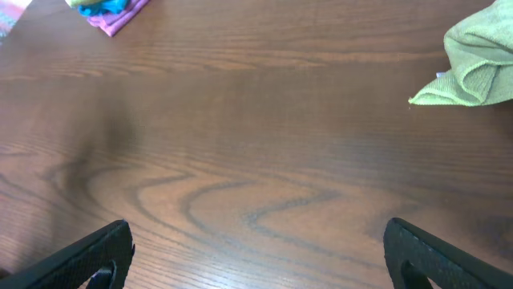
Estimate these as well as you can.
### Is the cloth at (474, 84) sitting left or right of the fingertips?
Right.

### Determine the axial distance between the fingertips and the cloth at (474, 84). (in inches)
~7.9 in.

